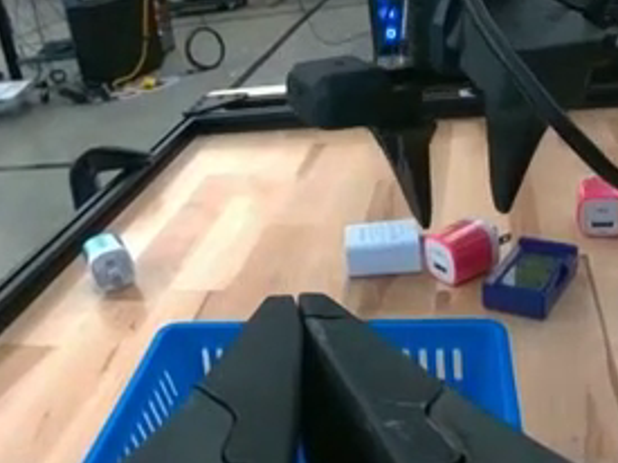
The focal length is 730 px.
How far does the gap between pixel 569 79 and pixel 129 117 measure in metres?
3.582

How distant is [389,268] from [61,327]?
0.215 m

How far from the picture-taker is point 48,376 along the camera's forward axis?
41.6 cm

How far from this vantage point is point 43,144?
354.0 centimetres

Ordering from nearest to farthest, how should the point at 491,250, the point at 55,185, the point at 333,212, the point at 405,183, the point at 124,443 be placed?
the point at 124,443 → the point at 405,183 → the point at 491,250 → the point at 333,212 → the point at 55,185

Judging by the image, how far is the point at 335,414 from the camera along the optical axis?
80 mm

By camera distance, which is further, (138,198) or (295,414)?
(138,198)

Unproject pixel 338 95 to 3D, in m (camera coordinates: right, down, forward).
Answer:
(0.013, -0.066, 0.354)

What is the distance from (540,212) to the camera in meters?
0.529

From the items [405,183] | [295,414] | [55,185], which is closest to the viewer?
[295,414]

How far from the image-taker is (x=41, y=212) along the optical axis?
9.172 ft

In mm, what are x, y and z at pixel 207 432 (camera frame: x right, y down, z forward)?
(-9, 18, 65)

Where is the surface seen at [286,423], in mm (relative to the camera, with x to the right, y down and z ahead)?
(-2, 18, 68)

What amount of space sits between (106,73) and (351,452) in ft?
13.972

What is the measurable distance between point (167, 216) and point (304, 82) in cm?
27.1

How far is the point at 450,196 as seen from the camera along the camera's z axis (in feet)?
1.884

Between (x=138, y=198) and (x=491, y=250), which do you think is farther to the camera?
(x=138, y=198)

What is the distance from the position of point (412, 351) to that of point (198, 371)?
0.327ft

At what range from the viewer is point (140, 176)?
0.665 metres

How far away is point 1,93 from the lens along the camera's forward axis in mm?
4064

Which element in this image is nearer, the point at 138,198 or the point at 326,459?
the point at 326,459

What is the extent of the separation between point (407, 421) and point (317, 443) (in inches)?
0.82

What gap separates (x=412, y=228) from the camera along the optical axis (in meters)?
0.478
